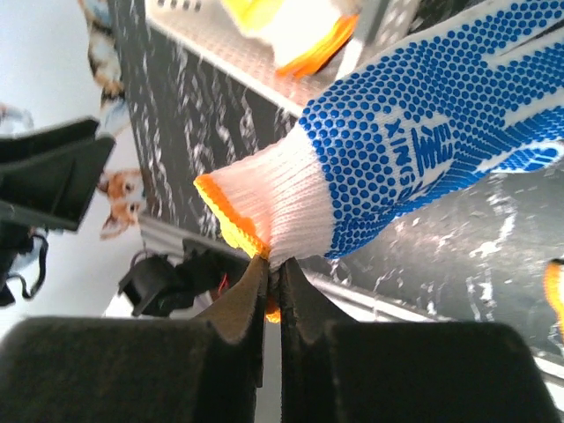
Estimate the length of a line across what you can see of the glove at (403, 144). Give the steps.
Actual size ≈ 6.0 cm
Edges: (367, 66), (430, 201)
Size in the image = √((430 − 367)² + (201 − 66)²) = 149 px
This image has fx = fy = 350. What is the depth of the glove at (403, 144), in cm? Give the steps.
Depth = focal length × actual size ÷ size in the image = 350 × 6.0 ÷ 149 = 14.1 cm
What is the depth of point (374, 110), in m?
0.127
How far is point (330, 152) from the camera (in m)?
0.127
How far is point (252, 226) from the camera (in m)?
0.130
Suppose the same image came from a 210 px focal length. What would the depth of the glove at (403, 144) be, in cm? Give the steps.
Depth = focal length × actual size ÷ size in the image = 210 × 6.0 ÷ 149 = 8.5 cm
